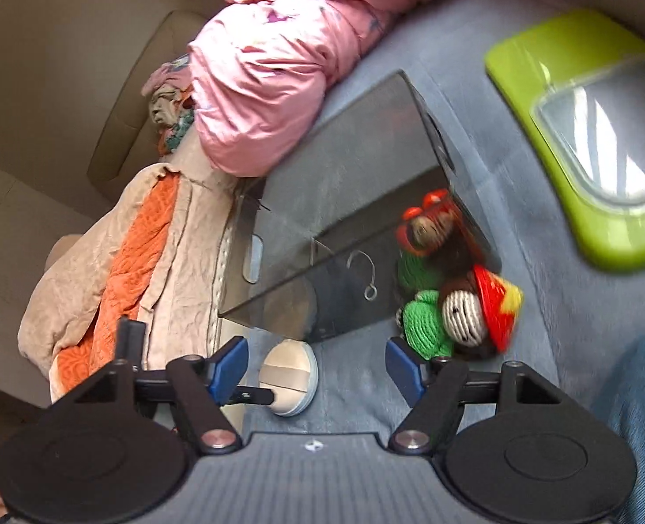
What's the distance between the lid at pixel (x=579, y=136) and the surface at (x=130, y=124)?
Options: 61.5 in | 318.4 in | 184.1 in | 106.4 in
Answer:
106.4 in
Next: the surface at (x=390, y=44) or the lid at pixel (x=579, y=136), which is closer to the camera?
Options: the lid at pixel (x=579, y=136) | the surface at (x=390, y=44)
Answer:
the lid at pixel (x=579, y=136)
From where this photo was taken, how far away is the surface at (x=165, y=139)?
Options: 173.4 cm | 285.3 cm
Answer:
173.4 cm
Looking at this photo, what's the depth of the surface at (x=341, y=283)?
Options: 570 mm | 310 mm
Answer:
310 mm
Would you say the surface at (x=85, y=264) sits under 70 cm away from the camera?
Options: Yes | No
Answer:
No
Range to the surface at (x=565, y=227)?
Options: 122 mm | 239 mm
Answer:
239 mm
